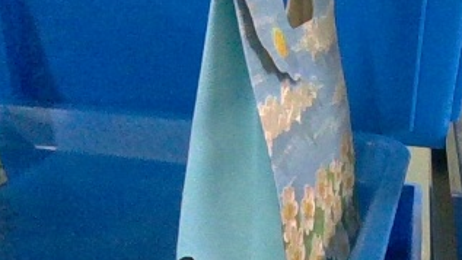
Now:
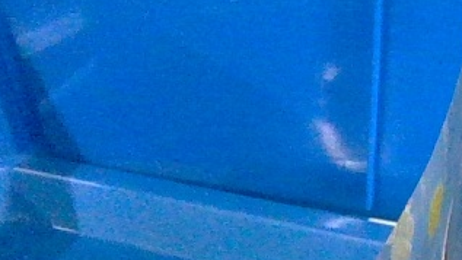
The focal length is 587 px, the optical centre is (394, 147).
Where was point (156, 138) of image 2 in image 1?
[121, 76]
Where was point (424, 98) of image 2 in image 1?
hidden
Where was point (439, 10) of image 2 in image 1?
out of view
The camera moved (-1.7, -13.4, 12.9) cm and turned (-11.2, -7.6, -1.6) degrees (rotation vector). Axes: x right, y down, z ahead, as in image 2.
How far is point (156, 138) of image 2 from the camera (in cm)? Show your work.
In image 1: (121, 76)
Lens distortion: small
With the camera's turn undone = (121, 76) rotated by (11.2, 7.6, 1.6) degrees = (205, -45)
Shift in y = -45 - 138 = -183 px
Pixels from centre = -45 - 147 = -192 px
Depth = (focal length · move down - pixels from centre · move ahead) / shift = (587 · (-13.4) - (-192) · 12.9) / (-183) = (-7865.8 - (-2476.8)) / (-183) = -5389 / (-183) = 29.4 cm
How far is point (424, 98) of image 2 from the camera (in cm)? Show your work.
In image 1: hidden, so can't triangulate
Depth by eye ≈ 25.3 cm
